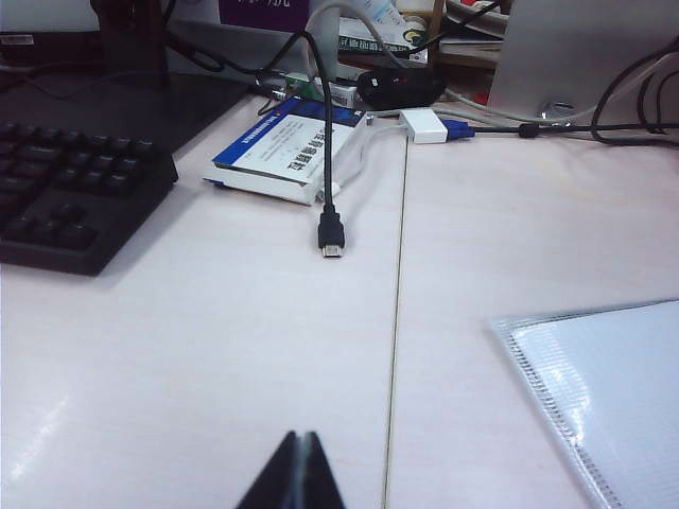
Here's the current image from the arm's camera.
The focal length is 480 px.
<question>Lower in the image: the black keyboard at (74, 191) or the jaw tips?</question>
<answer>the jaw tips</answer>
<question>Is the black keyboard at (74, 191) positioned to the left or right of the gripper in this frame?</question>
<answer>left</answer>
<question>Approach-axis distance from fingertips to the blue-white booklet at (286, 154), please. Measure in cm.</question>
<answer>35.7 cm</answer>
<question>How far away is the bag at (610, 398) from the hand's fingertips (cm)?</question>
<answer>24.5 cm</answer>
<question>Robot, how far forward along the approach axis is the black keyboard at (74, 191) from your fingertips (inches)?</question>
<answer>10.2 in</answer>
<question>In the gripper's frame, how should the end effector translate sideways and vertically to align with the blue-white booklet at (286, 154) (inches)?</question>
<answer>1.9 in left; 2.0 in down</answer>
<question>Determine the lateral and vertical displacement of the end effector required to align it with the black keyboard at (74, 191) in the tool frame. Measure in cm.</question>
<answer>18.9 cm left; 4.8 cm down</answer>
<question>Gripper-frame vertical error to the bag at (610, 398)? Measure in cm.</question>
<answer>12.6 cm down</answer>
